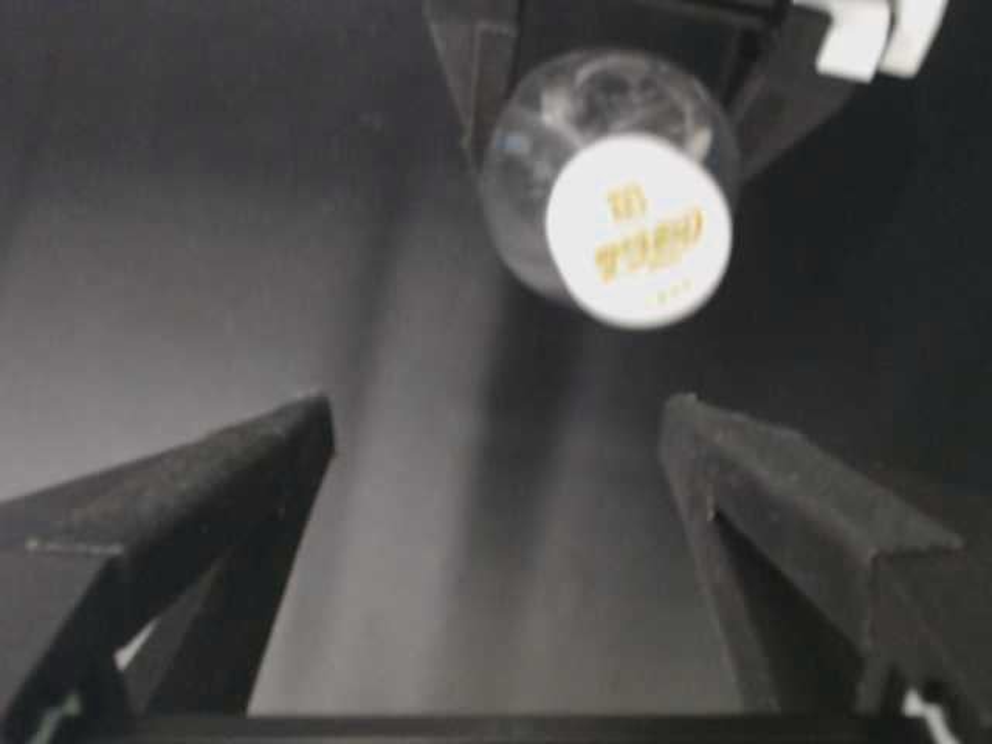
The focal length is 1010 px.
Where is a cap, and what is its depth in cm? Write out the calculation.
Position in the image: (637, 231)
Endpoints: (591, 144), (685, 315)
Size in pixels = sqrt((685 - 591)^2 + (315 - 144)^2) = 195 px
Real size: about 3.5 cm
Distance from the camera = focal length * real size / size in pixels = 1010 * 3.5 / 195 = 18.1 cm
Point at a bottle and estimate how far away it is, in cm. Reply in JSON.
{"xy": [535, 140], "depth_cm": 24.1}
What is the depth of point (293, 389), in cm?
40.0
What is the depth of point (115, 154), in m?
0.379
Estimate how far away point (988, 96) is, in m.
0.354
